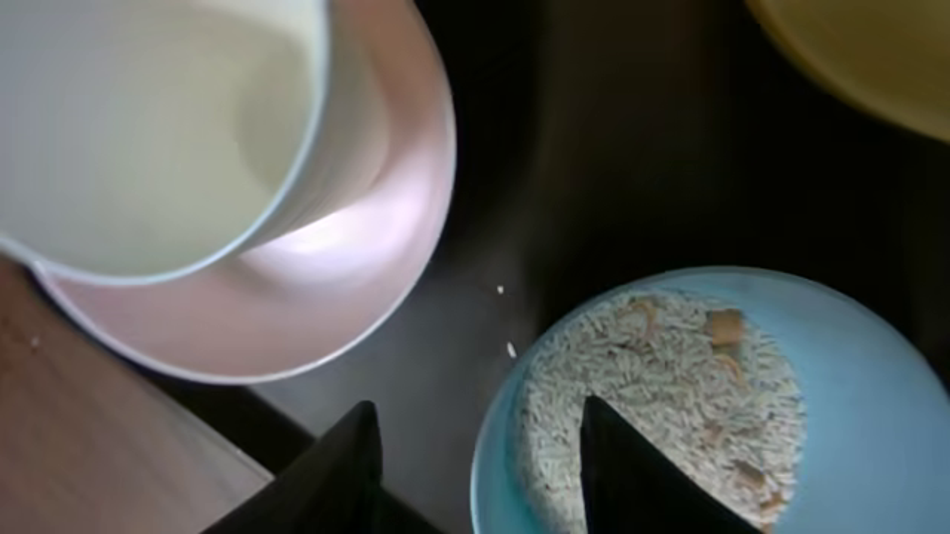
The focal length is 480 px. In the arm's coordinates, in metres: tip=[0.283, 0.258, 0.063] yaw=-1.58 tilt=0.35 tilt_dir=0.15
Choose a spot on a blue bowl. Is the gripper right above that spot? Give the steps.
Blue bowl: pixel (872, 490)
Where the gripper would land: (483, 347)
Gap right in the image: about 0.110 m
Gap up in the image: about -0.031 m
Image right, in the arm's axes = (cos(yaw), sin(yaw)) = (cos(-1.58), sin(-1.58)) = (-0.009, -1.000)
Image up, in the arm's axes = (-sin(yaw), cos(yaw)) = (1.000, -0.009)
Move = gap right * image right + gap up * image up = 0.110 * (-0.009, -1.000) + (-0.031) * (1.000, -0.009) = (-0.032, -0.110) m
Target = tip + move = (0.283, 0.258) + (-0.032, -0.110) = (0.251, 0.148) m
Length of the move = sqrt((-0.032)^2 + (-0.110)^2) = 0.115 m
Lined up (within 0.02 m)? 0.115 >= 0.02, so no
